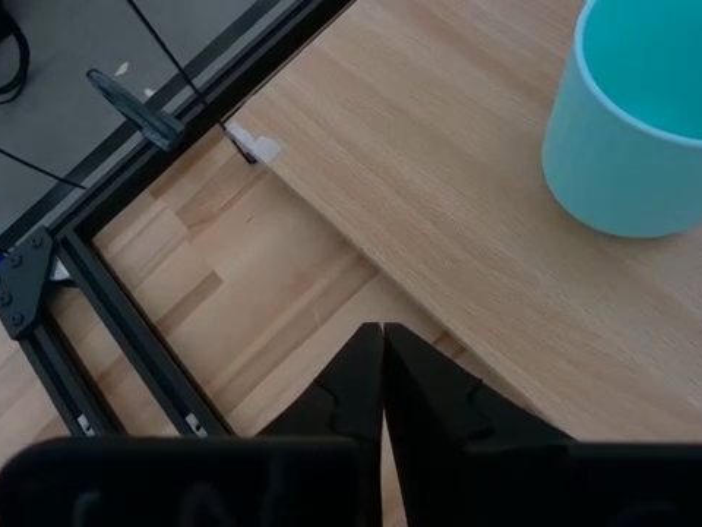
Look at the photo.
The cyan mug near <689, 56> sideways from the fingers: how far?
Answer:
right by 138 mm
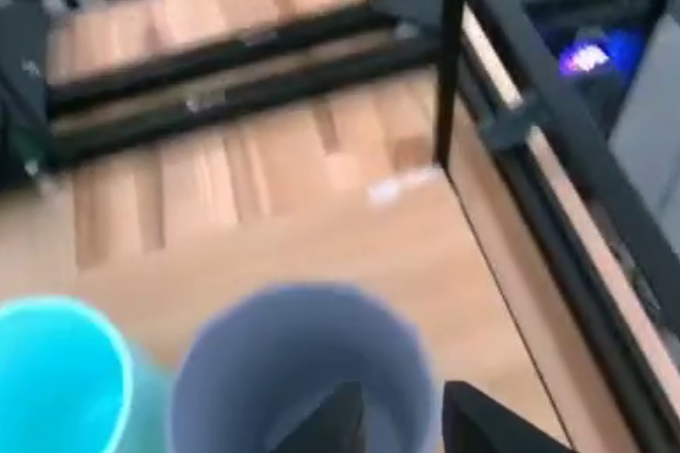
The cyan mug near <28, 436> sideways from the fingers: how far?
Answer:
left by 148 mm
